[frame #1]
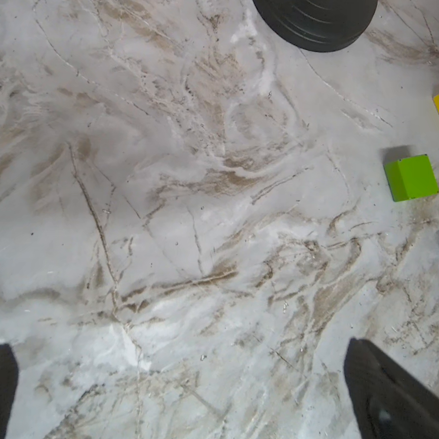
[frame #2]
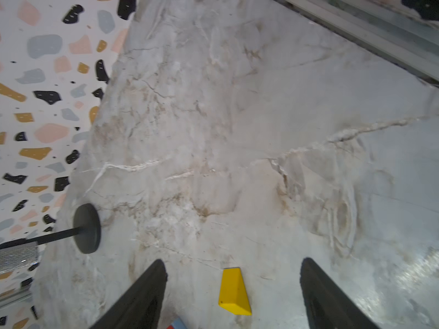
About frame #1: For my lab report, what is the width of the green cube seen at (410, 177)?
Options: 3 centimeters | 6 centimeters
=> 3 centimeters
